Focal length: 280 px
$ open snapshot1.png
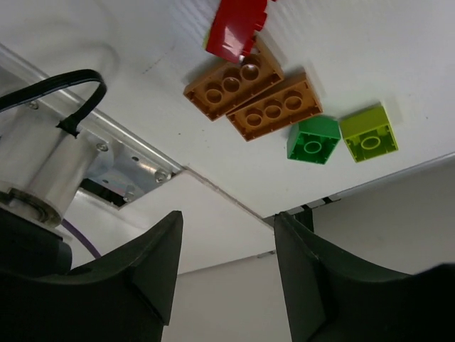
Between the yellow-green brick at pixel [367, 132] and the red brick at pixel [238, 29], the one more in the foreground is the red brick.
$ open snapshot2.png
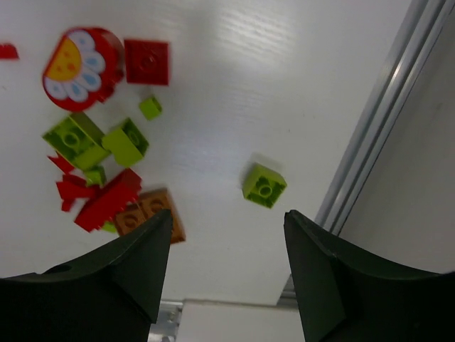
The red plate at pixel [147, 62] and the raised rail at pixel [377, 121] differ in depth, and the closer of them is the red plate.
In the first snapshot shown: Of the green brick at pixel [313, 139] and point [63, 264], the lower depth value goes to point [63, 264].
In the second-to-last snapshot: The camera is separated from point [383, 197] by 326 millimeters.
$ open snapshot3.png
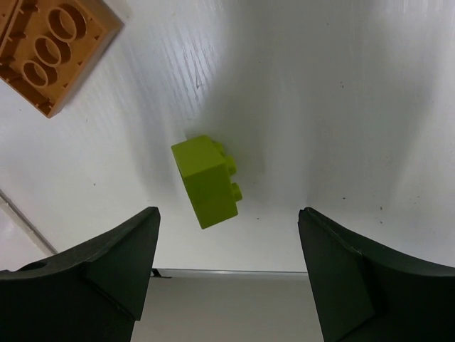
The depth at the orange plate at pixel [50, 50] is 124 millimeters.
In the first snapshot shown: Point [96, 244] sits 442 millimeters from the camera.
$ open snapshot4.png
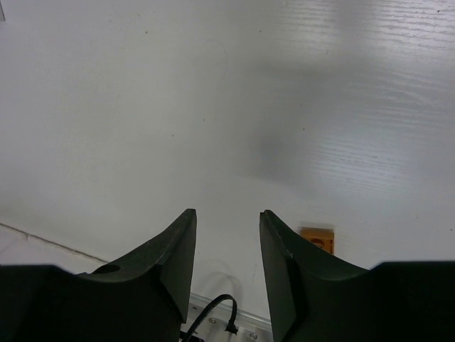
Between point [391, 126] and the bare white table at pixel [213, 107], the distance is 146 millimeters.
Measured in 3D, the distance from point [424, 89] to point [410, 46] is 31 millimeters.
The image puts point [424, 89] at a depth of 191 millimeters.
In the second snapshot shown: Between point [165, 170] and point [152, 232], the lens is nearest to point [152, 232].
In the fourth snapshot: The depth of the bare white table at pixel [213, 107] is 252 millimeters.
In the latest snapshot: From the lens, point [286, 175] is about 259 millimeters away.
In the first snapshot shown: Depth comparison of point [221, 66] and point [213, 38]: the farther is point [221, 66].
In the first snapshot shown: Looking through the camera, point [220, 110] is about 207 millimeters away.
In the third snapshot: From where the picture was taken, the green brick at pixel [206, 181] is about 124 millimeters away.
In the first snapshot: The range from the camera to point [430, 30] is 160 millimeters.
